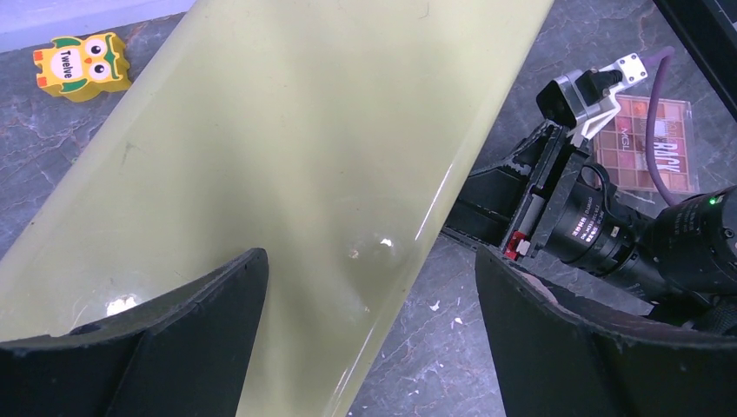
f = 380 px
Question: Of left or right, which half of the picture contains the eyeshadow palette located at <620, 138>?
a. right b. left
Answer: a. right

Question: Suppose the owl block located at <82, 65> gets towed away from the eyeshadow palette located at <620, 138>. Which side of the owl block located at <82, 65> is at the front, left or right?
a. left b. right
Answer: a. left

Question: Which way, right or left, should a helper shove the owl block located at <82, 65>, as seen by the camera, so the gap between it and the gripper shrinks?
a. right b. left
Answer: a. right

